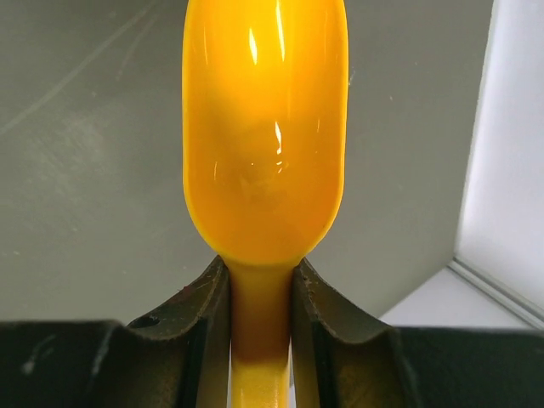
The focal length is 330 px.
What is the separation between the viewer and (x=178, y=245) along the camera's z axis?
0.950ft

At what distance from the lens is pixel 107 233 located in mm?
251

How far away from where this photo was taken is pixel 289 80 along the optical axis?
104mm

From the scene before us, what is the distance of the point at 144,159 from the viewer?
0.782ft

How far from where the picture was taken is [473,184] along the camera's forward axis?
0.503 m

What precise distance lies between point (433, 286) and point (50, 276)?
2.060ft

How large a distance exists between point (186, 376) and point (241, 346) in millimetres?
58

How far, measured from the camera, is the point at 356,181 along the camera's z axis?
1.192 feet

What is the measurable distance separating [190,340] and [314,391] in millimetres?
30

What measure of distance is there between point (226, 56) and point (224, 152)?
3.0 centimetres

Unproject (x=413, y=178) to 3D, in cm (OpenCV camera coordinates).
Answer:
(17.7, -3.5, 41.5)

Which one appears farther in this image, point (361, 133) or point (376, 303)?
point (376, 303)

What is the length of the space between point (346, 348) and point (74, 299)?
280mm

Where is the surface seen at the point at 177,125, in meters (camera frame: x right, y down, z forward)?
(-0.068, -0.058, 0.238)

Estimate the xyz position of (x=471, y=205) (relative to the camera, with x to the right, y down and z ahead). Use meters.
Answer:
(0.322, -0.003, 0.532)

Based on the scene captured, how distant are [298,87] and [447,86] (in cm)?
32.7

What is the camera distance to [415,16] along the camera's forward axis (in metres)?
0.293

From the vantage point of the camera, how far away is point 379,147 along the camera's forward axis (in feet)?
1.162

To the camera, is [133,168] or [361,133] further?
[361,133]

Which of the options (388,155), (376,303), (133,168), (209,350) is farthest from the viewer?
(376,303)

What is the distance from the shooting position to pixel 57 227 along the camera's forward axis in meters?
0.231

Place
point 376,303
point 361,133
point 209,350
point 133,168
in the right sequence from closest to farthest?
point 209,350
point 133,168
point 361,133
point 376,303

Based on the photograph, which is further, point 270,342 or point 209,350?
point 270,342
